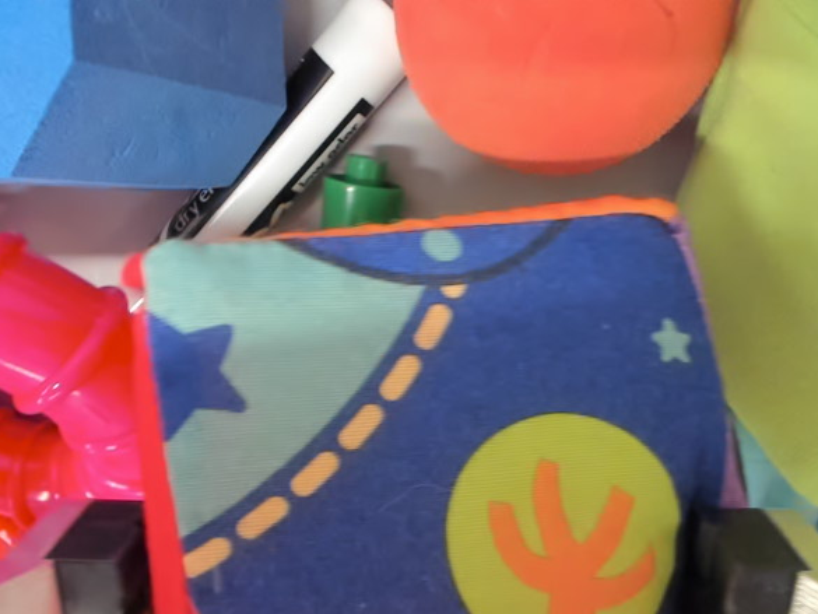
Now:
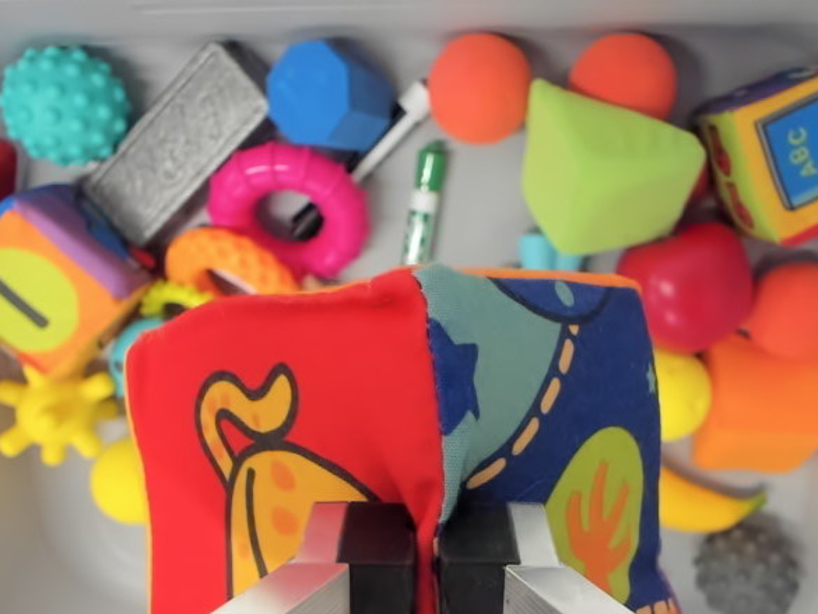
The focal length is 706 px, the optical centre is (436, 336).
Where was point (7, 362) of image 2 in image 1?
out of view
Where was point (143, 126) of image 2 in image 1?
out of view
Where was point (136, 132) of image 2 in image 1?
out of view
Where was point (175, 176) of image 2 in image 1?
out of view
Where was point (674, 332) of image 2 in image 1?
out of view
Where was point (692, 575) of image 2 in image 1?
out of view
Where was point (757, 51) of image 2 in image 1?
out of view
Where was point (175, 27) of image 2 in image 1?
out of view
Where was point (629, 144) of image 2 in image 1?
out of view
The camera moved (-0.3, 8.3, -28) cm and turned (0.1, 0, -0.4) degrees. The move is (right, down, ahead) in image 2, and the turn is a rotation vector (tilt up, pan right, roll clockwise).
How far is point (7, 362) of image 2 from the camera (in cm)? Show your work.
In image 1: out of view, so can't triangulate
Depth ≈ 49.0 cm
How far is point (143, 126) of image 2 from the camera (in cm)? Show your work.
In image 1: out of view, so can't triangulate
Depth ≈ 42.6 cm
